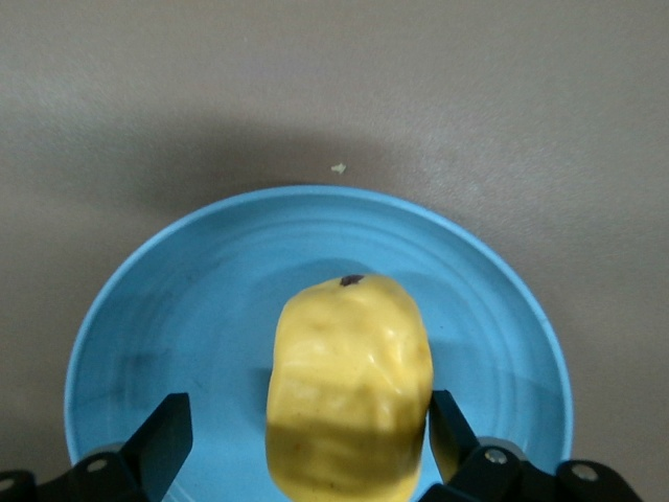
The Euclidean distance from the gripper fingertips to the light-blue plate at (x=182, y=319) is 6 cm.
